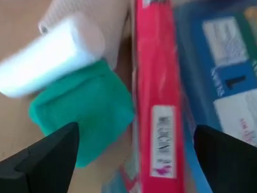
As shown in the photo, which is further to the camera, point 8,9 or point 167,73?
point 8,9

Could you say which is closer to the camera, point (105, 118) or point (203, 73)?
point (105, 118)

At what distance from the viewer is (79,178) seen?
0.475ft

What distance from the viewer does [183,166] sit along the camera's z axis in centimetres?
9.0

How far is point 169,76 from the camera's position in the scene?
0.318 feet

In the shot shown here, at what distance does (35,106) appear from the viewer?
0.109 metres

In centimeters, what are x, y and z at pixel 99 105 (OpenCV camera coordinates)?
(-1.7, 0.5, 11.4)

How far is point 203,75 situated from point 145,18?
60mm

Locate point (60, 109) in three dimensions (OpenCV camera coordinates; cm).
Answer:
(-3.7, 0.7, 11.0)

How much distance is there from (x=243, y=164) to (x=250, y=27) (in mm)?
121

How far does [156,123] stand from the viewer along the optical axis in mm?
92

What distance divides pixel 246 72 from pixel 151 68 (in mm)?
85

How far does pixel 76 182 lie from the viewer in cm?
14.4

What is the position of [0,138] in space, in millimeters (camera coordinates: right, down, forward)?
(-90, 29, 137)

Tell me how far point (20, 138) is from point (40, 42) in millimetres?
72

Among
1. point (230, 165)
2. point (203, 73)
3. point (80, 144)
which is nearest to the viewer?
point (230, 165)

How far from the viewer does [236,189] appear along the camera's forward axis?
7.6 cm

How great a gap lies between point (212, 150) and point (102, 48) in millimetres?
72

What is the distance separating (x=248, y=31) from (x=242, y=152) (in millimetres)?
113

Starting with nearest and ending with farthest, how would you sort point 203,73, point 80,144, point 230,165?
point 230,165 < point 80,144 < point 203,73

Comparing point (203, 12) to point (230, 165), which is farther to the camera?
point (203, 12)

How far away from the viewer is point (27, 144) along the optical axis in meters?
0.141

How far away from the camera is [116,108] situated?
4.66 inches
